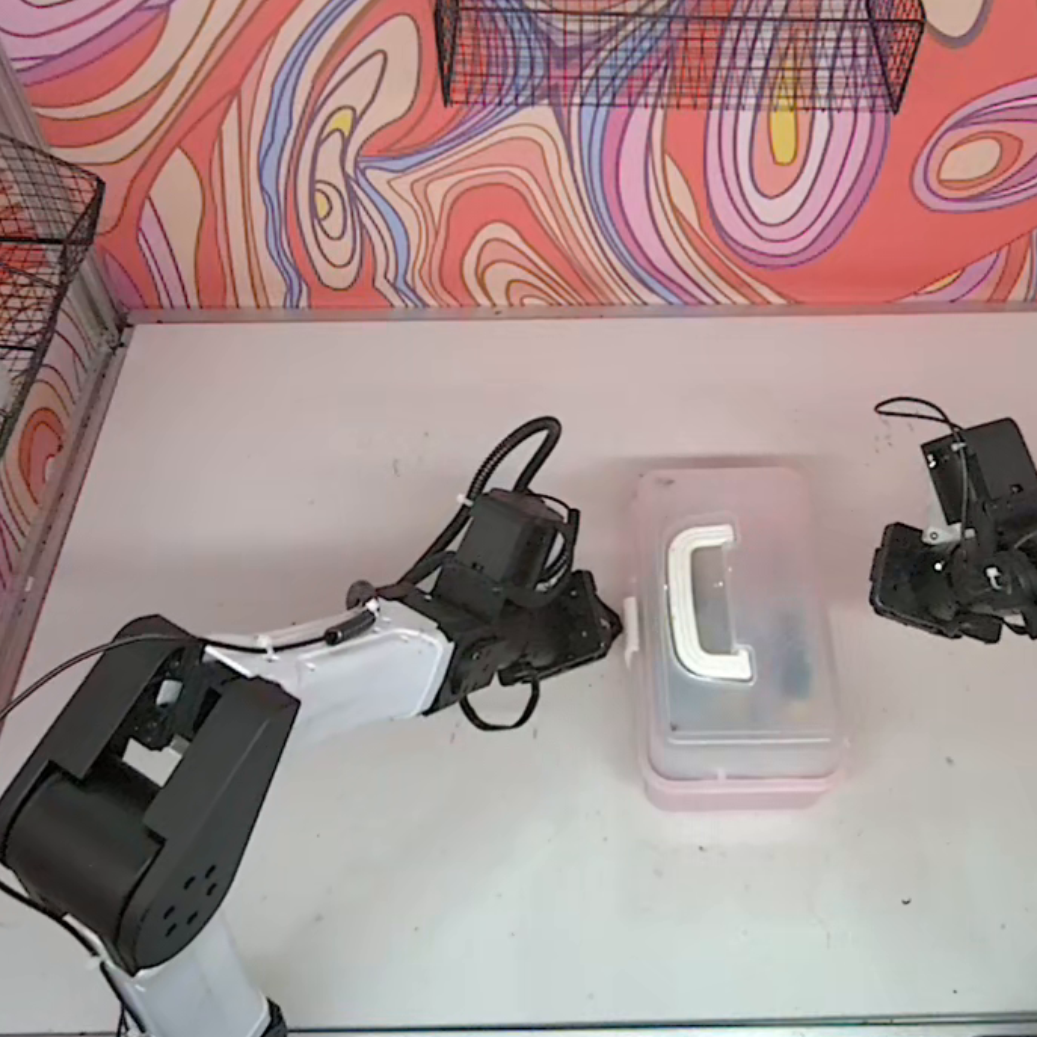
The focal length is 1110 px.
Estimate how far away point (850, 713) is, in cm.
92.9
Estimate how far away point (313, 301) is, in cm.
126.7
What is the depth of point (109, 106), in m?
1.079
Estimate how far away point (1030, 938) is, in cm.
82.8
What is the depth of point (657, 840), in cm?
86.7
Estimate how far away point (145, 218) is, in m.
1.175
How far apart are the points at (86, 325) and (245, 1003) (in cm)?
83.1
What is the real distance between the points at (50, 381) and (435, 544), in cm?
61.0
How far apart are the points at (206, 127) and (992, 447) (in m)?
0.811
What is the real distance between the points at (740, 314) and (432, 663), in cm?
72.4
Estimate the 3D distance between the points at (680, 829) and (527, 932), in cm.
14.0
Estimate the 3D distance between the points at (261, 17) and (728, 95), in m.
0.447
